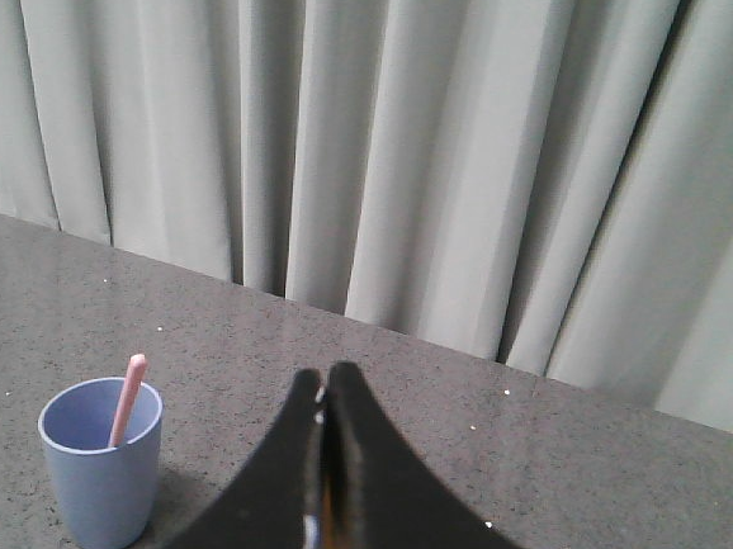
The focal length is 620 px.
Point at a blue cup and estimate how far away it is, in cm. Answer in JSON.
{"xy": [103, 484], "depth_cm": 40.2}
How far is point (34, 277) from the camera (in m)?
0.80
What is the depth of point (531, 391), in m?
0.66
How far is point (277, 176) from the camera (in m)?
0.78
